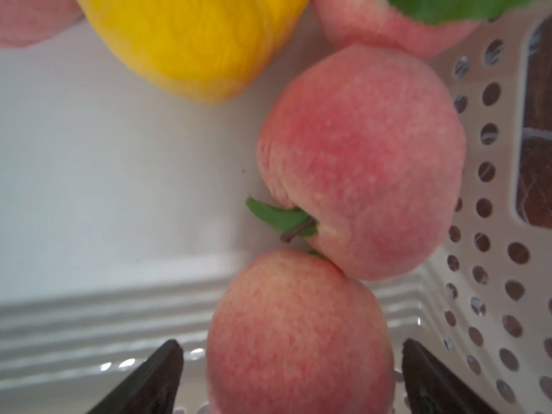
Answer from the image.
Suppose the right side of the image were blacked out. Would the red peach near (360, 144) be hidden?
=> Yes
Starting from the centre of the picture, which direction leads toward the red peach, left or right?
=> Right
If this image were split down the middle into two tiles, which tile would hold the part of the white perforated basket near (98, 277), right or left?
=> Left
